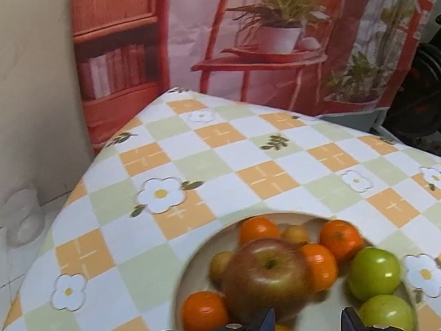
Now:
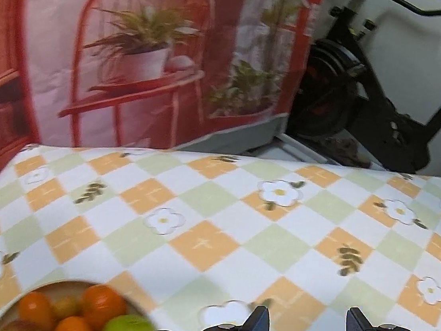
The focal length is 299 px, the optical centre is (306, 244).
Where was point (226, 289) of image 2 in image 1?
[418, 245]
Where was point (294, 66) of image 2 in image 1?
[401, 65]
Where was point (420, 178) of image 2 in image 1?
out of view
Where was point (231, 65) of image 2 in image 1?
[350, 55]
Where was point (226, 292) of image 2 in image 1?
[418, 247]
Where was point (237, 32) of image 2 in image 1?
[360, 25]
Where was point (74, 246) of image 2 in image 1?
[274, 186]
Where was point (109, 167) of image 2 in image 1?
[286, 125]
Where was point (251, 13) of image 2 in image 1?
[374, 10]
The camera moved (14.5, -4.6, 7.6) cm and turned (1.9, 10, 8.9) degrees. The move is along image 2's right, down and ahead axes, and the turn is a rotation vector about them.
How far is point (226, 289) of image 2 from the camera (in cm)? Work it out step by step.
Same point in image 1: (418, 245)
Lens distortion: too large to triangulate
Estimated depth ≈ 27.1 cm
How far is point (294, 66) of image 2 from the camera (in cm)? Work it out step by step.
Same point in image 1: (401, 65)
Lens distortion: too large to triangulate
Estimated depth ≈ 106.2 cm
